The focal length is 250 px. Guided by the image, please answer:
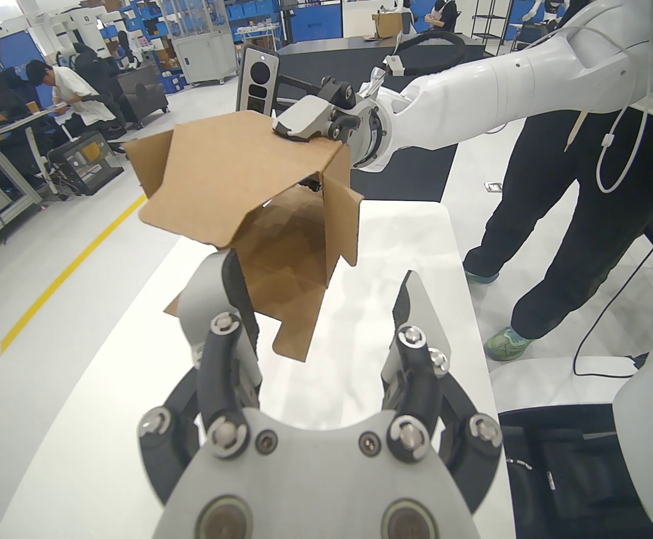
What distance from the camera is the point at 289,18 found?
14.938 ft

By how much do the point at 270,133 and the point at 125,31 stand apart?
17.266 ft

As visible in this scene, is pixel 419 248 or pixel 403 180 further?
pixel 403 180

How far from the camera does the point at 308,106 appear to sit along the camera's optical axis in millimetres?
161

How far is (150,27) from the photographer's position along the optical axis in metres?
4.035

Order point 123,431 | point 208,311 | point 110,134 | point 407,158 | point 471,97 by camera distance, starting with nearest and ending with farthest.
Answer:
1. point 208,311
2. point 471,97
3. point 123,431
4. point 407,158
5. point 110,134

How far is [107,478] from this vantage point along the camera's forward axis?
0.910 ft

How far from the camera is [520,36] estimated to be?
369.1 cm

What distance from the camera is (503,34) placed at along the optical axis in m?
3.912

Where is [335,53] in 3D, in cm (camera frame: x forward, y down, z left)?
(79.3, -74.2, -6.0)

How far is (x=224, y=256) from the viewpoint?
4.10 inches

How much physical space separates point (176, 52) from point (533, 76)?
20.325 ft

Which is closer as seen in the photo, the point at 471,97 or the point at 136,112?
the point at 471,97

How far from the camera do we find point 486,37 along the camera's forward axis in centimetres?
395.7

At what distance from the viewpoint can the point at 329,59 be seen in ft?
2.654

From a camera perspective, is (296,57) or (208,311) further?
(296,57)

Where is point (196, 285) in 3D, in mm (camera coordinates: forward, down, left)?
(94, 5, 47)

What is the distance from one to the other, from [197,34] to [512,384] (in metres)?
6.340

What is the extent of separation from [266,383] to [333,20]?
6.675m

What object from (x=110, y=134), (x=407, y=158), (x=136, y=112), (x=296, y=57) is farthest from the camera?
(x=136, y=112)

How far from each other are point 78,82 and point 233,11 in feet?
13.072

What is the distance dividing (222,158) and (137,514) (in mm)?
399

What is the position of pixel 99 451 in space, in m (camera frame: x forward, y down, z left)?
(0.296, 0.238, 0.291)
